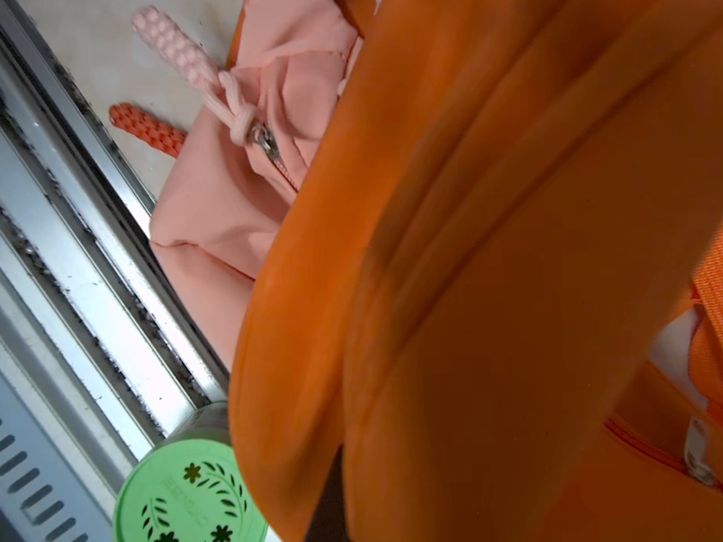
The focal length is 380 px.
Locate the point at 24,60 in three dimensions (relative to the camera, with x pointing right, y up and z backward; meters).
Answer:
(-0.189, 0.110, -0.211)

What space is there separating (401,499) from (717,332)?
246mm

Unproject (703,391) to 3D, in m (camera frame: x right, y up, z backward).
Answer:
(0.227, -0.074, -0.249)

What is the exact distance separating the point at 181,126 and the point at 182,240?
113 mm

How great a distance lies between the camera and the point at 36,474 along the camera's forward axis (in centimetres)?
21.8

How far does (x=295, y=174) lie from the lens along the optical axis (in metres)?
0.150

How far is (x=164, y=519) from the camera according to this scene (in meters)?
0.182

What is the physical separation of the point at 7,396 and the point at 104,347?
0.051 meters

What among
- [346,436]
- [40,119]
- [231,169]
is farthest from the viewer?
[40,119]

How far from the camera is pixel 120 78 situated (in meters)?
0.216

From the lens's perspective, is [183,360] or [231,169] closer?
[231,169]

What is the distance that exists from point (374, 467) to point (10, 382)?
0.243 m

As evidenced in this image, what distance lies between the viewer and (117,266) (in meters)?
0.222

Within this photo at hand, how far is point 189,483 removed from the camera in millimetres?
182

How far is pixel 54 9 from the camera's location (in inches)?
8.28

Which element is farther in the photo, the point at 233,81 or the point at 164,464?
the point at 164,464

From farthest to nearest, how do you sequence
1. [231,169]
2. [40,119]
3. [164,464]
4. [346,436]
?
1. [40,119]
2. [164,464]
3. [231,169]
4. [346,436]

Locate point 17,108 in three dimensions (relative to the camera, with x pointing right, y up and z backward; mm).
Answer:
(-190, 84, -209)

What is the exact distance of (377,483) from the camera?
0.232ft

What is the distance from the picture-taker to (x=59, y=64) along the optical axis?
21.3 cm

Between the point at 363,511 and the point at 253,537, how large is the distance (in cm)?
14.8
